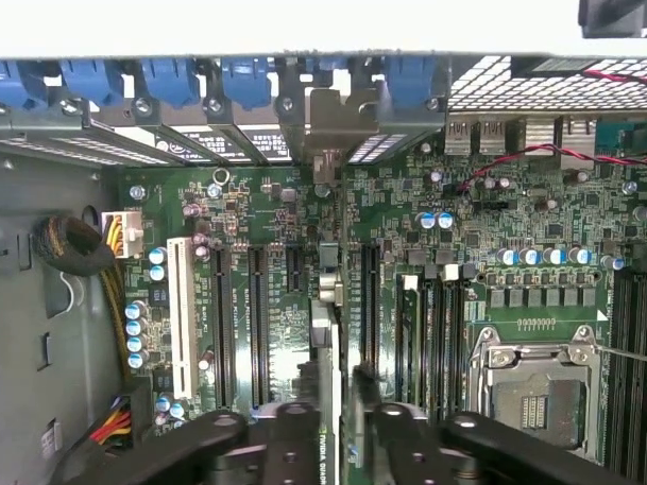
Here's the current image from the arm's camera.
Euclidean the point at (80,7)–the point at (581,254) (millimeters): 244
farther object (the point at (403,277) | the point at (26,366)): point at (403,277)
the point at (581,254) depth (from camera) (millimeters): 227
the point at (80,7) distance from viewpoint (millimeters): 74
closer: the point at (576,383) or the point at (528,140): point at (528,140)
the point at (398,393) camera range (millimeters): 236
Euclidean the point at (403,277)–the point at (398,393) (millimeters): 70
